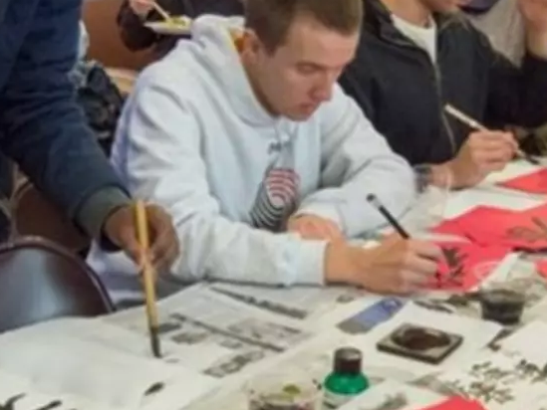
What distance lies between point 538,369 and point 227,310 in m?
0.47

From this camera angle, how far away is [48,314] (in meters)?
1.91

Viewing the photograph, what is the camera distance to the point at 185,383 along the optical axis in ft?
5.24

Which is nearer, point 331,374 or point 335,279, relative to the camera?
point 331,374

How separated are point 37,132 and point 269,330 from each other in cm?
54

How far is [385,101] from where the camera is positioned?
111 inches

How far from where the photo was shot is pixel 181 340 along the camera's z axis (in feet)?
5.79

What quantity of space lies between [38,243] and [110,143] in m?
1.22

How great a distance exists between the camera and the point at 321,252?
6.56 ft

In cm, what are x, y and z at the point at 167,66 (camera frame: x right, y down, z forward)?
(-19, -25, 231)

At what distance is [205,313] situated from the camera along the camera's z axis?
188 centimetres

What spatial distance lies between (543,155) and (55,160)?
5.94 ft

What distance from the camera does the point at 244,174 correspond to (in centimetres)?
234

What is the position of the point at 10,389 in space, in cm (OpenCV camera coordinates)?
(-33, 23, 158)

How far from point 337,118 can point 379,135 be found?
0.42ft

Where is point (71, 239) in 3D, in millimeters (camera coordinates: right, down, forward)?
(-402, 70, 2539)

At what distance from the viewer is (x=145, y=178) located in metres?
2.15

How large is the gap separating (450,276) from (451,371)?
1.27ft

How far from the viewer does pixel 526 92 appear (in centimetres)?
328
